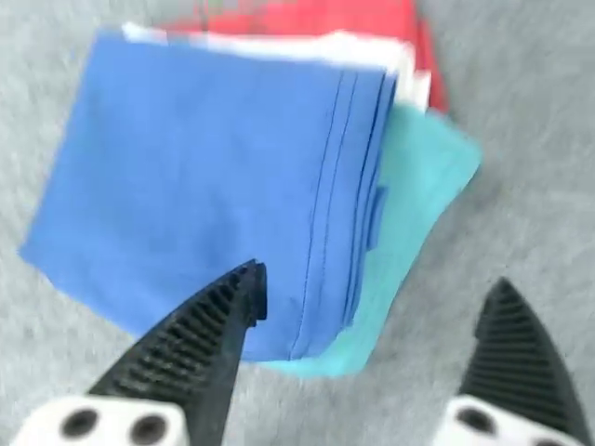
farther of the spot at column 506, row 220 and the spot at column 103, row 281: the spot at column 506, row 220
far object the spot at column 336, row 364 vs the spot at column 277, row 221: the spot at column 336, row 364
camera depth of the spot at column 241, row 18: 0.237 m
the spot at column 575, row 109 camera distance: 0.255 m
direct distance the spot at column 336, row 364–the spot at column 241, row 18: 0.202 m
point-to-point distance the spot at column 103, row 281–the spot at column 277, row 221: 0.089 m
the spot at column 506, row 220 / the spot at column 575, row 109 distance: 0.078 m
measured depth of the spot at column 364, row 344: 0.242 m
